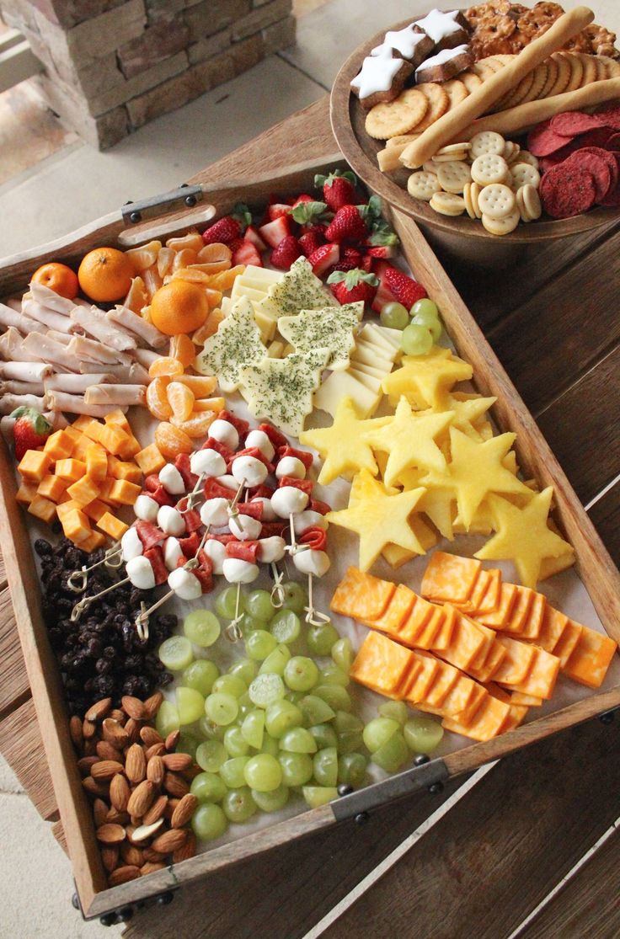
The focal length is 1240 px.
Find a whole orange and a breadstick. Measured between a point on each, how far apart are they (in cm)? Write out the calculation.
Whole orange: at (179, 308), depth ≈ 101.2 cm
Breadstick: at (494, 88), depth ≈ 94.8 cm
Difference across the image ≈ 29.5 cm
Depth difference = 101.2 - 94.8 = 6.4 cm
Distance = √(difference across the image² + depth difference²) = √(29.5² + 6.4²) = 30.2 cm
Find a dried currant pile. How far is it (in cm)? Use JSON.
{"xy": [98, 632], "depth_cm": 89.4}
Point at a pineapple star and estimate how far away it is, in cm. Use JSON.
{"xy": [523, 536], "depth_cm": 91.4}
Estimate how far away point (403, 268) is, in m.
1.072
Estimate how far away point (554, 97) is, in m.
0.956
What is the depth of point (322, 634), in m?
0.904
